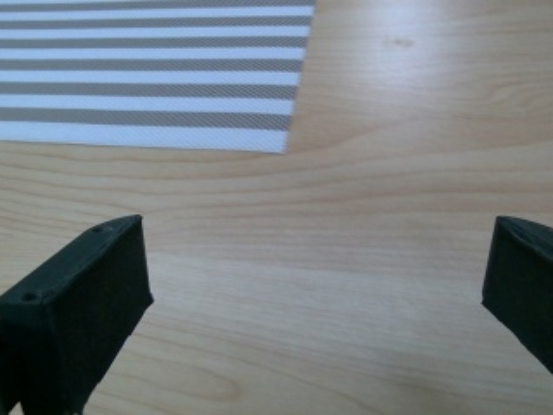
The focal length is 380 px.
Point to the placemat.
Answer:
(118, 70)

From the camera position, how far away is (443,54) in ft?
0.682

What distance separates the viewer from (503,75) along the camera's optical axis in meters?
0.194

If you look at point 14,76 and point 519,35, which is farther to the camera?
point 14,76

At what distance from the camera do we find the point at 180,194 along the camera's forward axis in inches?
7.06

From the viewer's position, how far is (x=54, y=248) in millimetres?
173

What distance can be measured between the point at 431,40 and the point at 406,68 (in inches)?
1.13

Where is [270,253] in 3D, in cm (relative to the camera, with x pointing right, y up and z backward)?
(-0.2, -1.9, -15.7)

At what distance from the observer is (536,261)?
72 mm

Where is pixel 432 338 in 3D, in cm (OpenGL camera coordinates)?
(5.5, -4.6, -13.1)

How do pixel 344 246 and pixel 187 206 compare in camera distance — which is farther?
pixel 187 206

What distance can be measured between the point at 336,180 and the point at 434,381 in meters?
0.089

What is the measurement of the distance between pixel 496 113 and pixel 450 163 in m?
0.040

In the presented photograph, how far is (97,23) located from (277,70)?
0.491 ft

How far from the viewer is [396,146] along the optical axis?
0.585 ft

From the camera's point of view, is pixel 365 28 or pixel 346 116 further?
pixel 365 28

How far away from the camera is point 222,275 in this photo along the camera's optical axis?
0.155 m

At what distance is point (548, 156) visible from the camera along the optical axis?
16.4 cm
